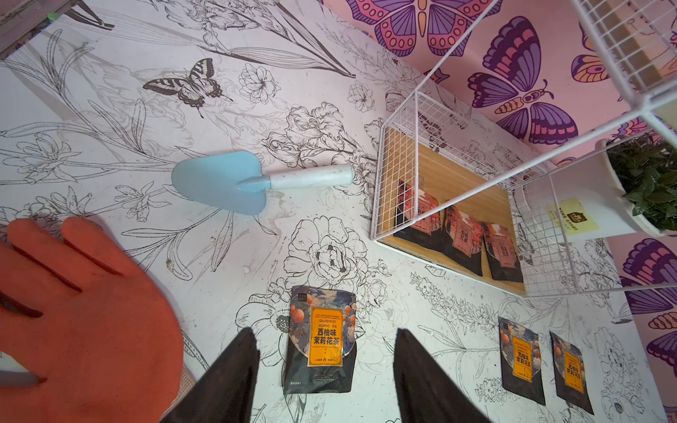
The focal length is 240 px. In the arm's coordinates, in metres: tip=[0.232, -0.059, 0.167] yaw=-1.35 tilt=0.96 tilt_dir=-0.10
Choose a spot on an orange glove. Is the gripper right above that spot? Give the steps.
Orange glove: pixel (102, 345)
Where the gripper would land: (258, 330)
Error right in the image ≈ -0.113 m
Error up in the image ≈ -0.009 m
Image right, in the arm's axes = (cos(yaw), sin(yaw)) = (cos(-1.35), sin(-1.35)) = (0.219, -0.976)
Image up, in the arm's axes = (-sin(yaw), cos(yaw)) = (0.976, 0.219)
Move = error right · image right + error up · image up = -0.113 · (0.219, -0.976) + (-0.009) · (0.976, 0.219) = (-0.034, 0.108) m
Target = tip + move = (0.232, -0.059) + (-0.034, 0.108) = (0.198, 0.049) m
Distance to move = √((-0.034)² + 0.108²) = 0.113 m
Lined up (within 0.02 m)? 0.113 ≥ 0.02, so no
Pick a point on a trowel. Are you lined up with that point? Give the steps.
Trowel: pixel (222, 181)
Where the gripper would land: (258, 330)
Error right in the image ≈ -0.054 m
Error up in the image ≈ 0.132 m
Image right, in the arm's axes = (cos(yaw), sin(yaw)) = (cos(-1.35), sin(-1.35)) = (0.219, -0.976)
Image up, in the arm's axes = (-sin(yaw), cos(yaw)) = (0.976, 0.219)
Move = error right · image right + error up · image up = -0.054 · (0.219, -0.976) + 0.132 · (0.976, 0.219) = (0.117, 0.082) m
Target = tip + move = (0.232, -0.059) + (0.117, 0.082) = (0.349, 0.023) m
Distance to move = √(0.117² + 0.082²) = 0.143 m
Lined up (within 0.02 m)? 0.143 ≥ 0.02, so no
